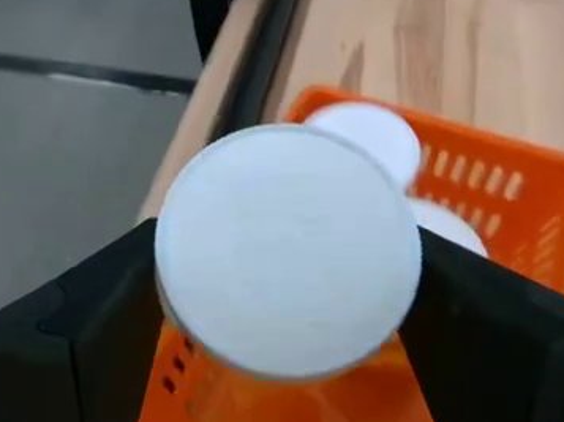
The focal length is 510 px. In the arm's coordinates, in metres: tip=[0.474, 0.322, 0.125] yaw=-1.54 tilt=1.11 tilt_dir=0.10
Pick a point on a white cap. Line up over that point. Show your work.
White cap: at (288, 250)
Spot straight below the gripper: (280, 241)
Offset right in the picture ≈ 0.002 m
Offset up in the picture ≈ -0.016 m
Picture right, in the arm's axes = (cos(yaw), sin(yaw)) = (cos(-1.54), sin(-1.54)) = (0.031, -1.000)
Picture up, in the arm's axes = (-sin(yaw), cos(yaw)) = (1.000, 0.031)
Move = offset right × picture right + offset up × picture up = 0.002 × (0.031, -1.000) + (-0.016) × (1.000, 0.031) = (-0.016, -0.002) m
Goal = tip + move = (0.474, 0.322) + (-0.016, -0.002) = (0.458, 0.320) m
Distance to move = √((-0.016)² + (-0.002)²) = 0.016 m
Lined up to begin with (within 0.02 m)? 0.016 < 0.02, so yes
